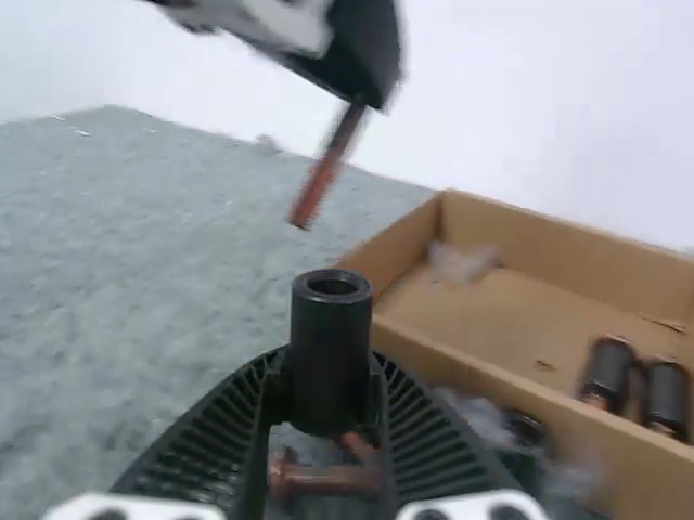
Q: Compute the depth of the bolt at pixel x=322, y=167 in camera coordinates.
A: 171 millimetres.
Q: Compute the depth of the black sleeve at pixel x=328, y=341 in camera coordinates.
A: 106 millimetres.
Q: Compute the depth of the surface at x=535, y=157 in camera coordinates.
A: 396 millimetres.
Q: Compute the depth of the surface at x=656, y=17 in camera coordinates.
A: 321 millimetres.
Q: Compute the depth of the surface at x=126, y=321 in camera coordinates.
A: 253 millimetres.
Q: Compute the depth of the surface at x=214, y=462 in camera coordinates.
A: 83 millimetres.
